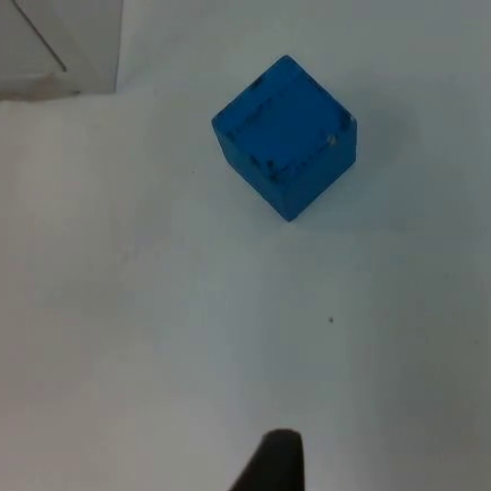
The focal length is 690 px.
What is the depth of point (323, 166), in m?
0.34
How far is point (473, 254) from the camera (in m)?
0.36
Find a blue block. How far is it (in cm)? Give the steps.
Pixel: (287, 136)
Endpoints: (243, 92), (332, 182)
Span in pixels = √((332 - 243)² + (182 - 92)²) = 127 px
Physical span ≈ 6.5 cm
Distance from the camera = focal length × physical span / span in pixels = 690 × 6.5 / 127 = 35.3 cm
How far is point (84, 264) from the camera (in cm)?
36.3
